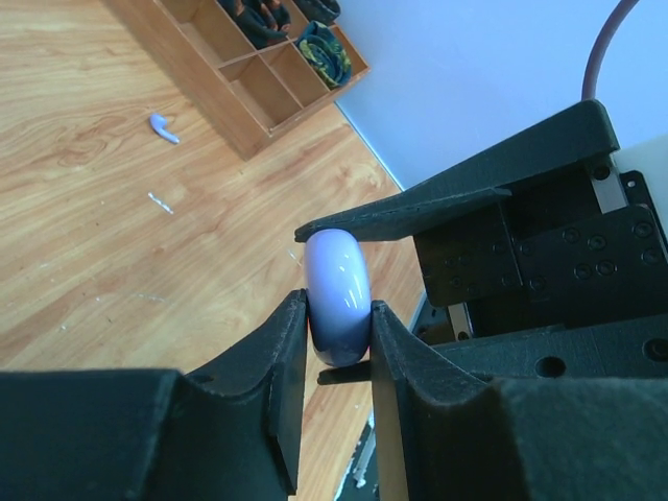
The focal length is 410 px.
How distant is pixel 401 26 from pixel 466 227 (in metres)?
0.572

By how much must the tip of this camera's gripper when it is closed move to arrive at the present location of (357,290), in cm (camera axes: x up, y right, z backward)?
(0.7, 0.6, 2.1)

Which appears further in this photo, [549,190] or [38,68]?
[38,68]

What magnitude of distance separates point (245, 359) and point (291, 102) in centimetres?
45.5

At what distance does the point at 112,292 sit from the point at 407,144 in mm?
572

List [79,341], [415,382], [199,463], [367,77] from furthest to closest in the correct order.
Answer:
[367,77] → [79,341] → [415,382] → [199,463]

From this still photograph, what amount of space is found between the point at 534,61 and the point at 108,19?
0.560 m

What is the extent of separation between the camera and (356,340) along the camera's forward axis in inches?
5.07

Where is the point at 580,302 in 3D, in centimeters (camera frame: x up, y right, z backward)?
(-1.9, 9.4, -15.8)

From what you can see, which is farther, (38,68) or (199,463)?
(38,68)

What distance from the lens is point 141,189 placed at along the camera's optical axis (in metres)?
0.354

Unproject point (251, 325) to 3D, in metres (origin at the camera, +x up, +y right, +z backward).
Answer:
(-0.065, -0.082, -0.374)

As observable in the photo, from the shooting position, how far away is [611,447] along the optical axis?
3.0 cm

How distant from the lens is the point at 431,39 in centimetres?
63.5

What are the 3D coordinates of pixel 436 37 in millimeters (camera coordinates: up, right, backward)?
(339, 150, -632)

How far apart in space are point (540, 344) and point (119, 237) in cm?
30.9

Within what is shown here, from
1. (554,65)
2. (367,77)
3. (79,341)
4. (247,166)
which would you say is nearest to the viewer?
(79,341)

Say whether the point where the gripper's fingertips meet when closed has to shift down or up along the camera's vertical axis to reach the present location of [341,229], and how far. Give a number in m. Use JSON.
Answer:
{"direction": "up", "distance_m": 0.028}

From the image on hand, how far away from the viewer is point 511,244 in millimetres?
175

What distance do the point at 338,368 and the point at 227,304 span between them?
0.243 metres

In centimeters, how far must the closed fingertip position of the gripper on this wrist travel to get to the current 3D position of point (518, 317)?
8.5

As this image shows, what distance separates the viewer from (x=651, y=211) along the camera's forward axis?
147mm

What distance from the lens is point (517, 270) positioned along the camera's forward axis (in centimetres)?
17.4

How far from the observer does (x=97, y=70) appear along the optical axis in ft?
1.224

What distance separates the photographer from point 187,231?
0.369 m

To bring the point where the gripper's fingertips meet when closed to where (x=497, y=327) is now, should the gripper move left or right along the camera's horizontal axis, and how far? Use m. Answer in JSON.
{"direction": "right", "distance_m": 0.073}

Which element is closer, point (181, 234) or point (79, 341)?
point (79, 341)
